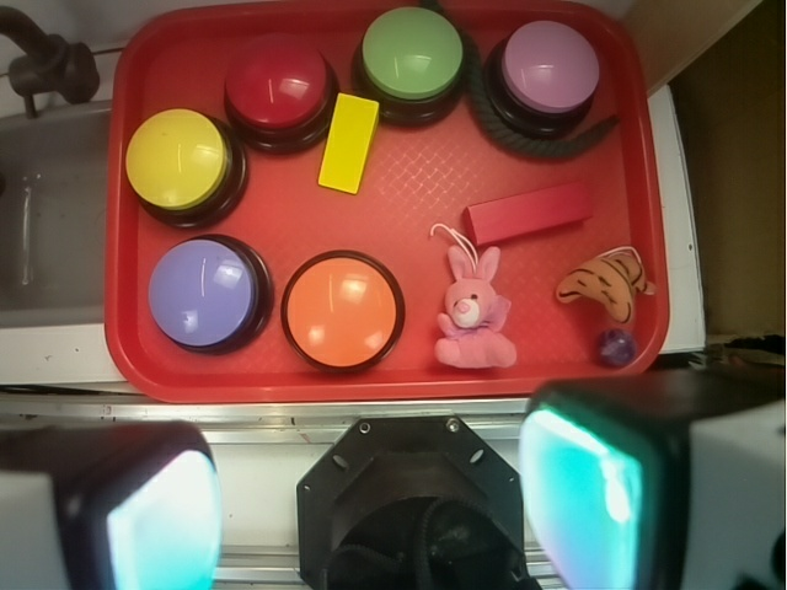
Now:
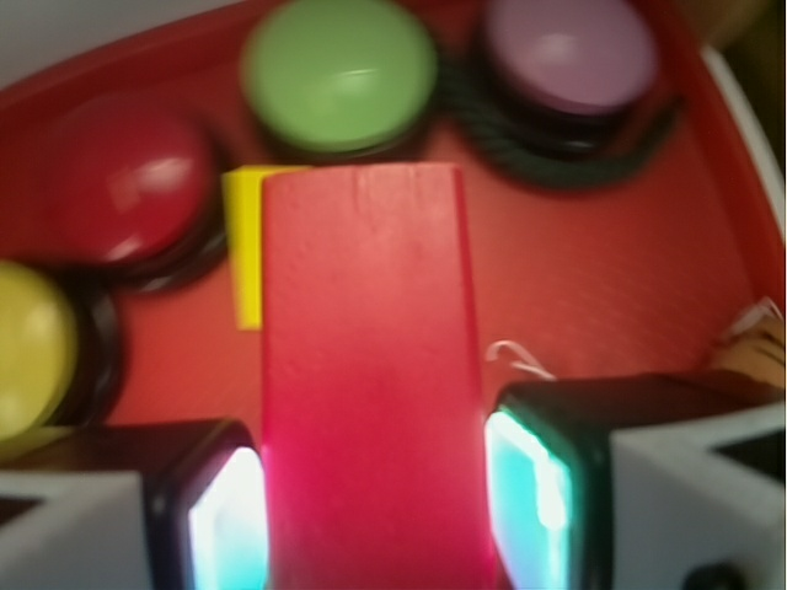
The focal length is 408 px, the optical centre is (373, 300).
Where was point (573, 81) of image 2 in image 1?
[543, 90]
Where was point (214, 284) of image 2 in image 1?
[307, 157]
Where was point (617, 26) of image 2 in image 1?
[582, 63]
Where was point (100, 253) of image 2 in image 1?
[248, 122]
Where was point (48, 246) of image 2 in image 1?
[208, 113]
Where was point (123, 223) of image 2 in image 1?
[269, 107]
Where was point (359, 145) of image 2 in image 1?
[410, 97]
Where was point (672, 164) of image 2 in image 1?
[603, 158]
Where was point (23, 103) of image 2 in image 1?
[208, 21]
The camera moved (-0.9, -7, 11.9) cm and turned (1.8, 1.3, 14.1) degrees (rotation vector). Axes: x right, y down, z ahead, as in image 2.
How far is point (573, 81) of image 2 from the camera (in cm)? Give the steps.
Same point in image 1: (543, 90)
Lens distortion: too large to triangulate
Depth ~ 16.2 cm
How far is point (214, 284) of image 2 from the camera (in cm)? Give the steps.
Same point in image 1: (307, 157)
Lens distortion: small
Without the rotation = (307, 157) rotated by (-1.8, -1.3, -14.1) degrees = (267, 192)
Shift in y = 192 - 284 = -92 px
Pixels from centre = 192 - 300 = -108 px
Depth = (focal length * move down - pixels from centre * move ahead) / shift = (408 * (-7) - (-108) * 11.9) / (-92) = (-2856 - (-1285.2)) / (-92) = -1570.8 / (-92) = 17.1 cm
